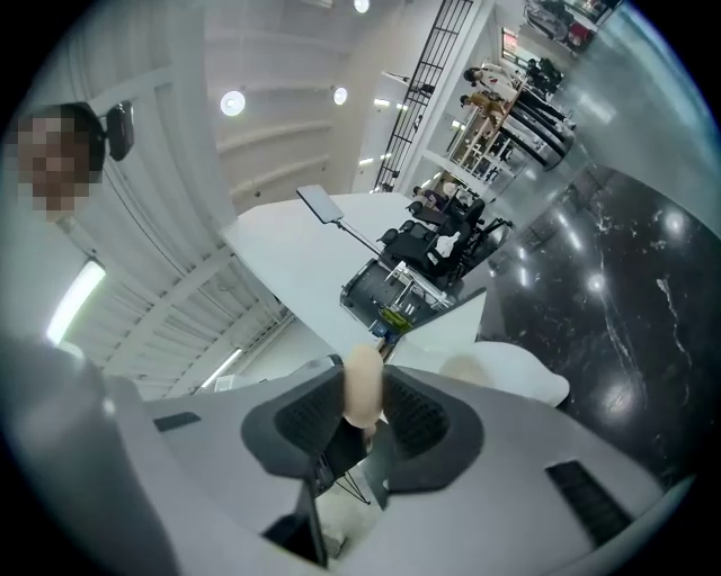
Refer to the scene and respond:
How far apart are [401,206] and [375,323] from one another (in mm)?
3753

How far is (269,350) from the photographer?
441.8 centimetres

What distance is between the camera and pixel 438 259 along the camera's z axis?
5.158 ft

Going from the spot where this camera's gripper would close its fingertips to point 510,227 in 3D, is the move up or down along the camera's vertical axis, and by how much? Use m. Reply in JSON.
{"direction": "up", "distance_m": 0.714}

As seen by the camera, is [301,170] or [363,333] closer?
[363,333]

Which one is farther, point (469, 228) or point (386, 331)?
point (469, 228)

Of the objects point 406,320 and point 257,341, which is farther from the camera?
point 257,341

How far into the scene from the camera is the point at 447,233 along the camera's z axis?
6.201ft

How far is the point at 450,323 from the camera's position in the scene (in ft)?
1.397

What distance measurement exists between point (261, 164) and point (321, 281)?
5915mm

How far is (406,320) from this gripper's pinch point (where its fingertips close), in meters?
0.682

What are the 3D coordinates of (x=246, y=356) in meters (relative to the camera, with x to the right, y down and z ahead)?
(-3.280, 2.061, 4.067)

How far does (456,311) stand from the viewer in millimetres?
406

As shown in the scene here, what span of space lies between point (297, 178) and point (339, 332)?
719.6 cm

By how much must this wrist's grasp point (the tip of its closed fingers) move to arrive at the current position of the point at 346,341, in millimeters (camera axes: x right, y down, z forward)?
(-125, 440, 1291)

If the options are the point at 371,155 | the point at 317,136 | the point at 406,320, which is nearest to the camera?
the point at 406,320

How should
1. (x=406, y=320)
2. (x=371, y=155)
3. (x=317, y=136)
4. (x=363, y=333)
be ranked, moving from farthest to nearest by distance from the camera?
(x=371, y=155), (x=317, y=136), (x=363, y=333), (x=406, y=320)

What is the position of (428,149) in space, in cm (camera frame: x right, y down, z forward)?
(227.0, -459.3, 469.1)

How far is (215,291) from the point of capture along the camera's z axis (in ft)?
7.442

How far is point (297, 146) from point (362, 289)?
22.314ft

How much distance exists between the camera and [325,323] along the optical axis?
145.0cm

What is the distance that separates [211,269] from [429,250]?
8.713 feet

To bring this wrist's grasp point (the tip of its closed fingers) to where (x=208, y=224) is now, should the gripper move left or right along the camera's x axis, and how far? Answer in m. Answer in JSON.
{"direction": "left", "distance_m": 1.824}

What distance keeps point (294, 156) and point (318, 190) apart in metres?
6.031

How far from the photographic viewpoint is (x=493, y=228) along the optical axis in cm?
178.4

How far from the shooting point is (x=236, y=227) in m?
1.665

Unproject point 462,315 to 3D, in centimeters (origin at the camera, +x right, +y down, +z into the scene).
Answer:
(24.8, 7.9, 38.2)
